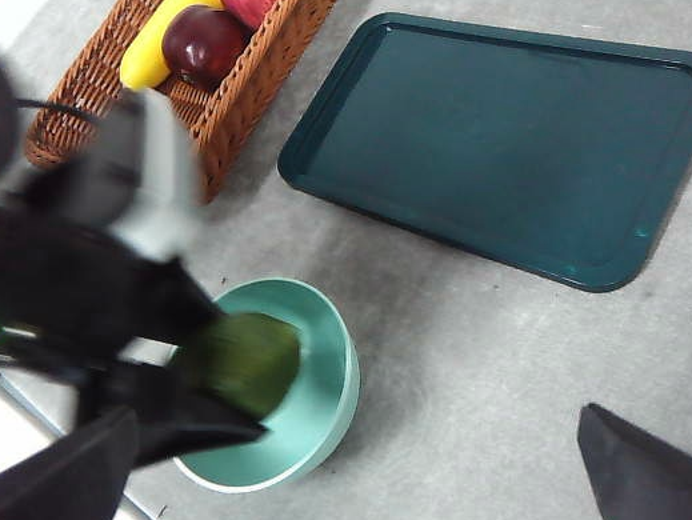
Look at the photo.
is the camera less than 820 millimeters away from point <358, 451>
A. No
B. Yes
B.
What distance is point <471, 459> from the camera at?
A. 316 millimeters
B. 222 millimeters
A.
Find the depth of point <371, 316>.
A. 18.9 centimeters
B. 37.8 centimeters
B.
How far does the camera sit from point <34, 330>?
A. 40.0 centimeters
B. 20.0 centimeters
B.
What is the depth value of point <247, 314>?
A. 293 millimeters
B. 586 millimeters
A.
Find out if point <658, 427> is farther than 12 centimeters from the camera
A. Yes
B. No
A.
